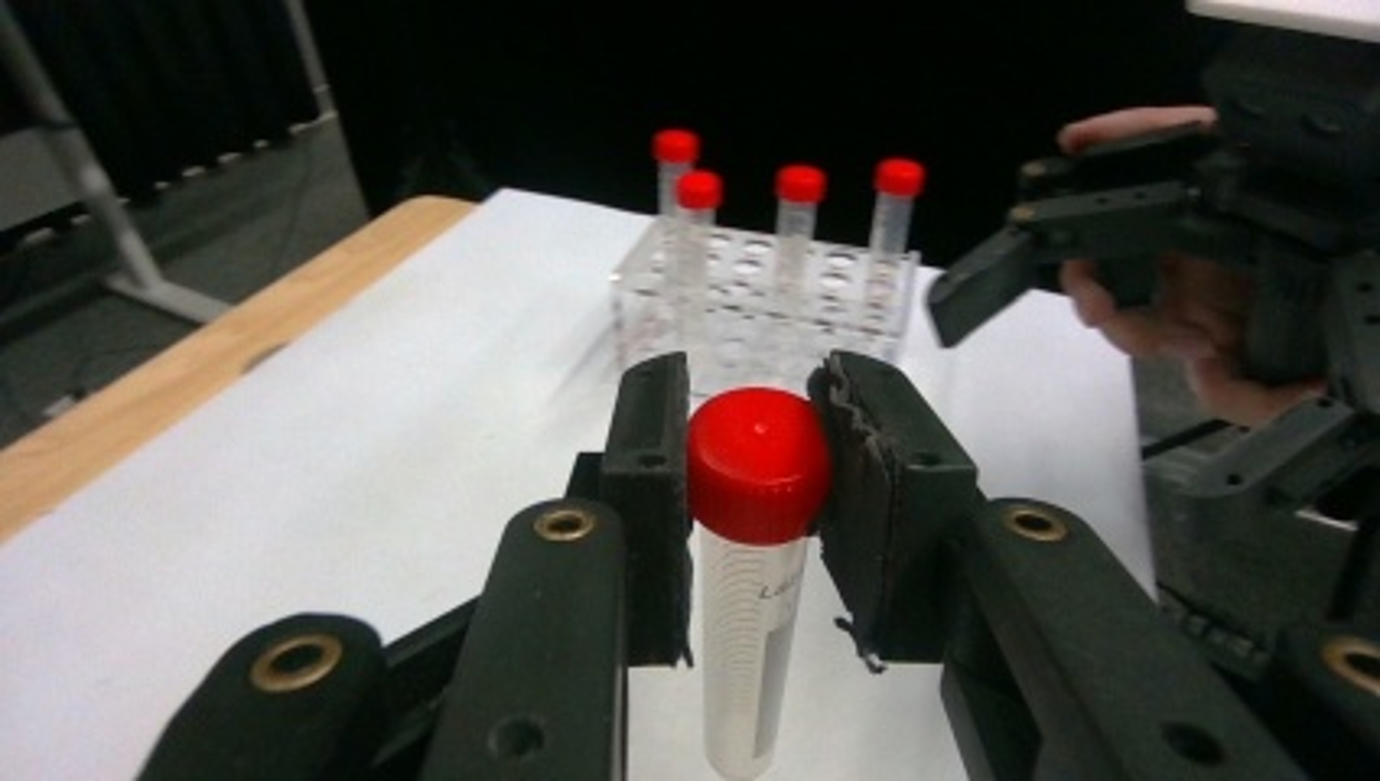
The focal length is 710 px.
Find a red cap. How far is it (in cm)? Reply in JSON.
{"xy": [759, 450], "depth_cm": 8.4}
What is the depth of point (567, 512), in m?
0.071
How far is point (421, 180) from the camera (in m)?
1.448
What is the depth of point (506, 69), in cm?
122.8
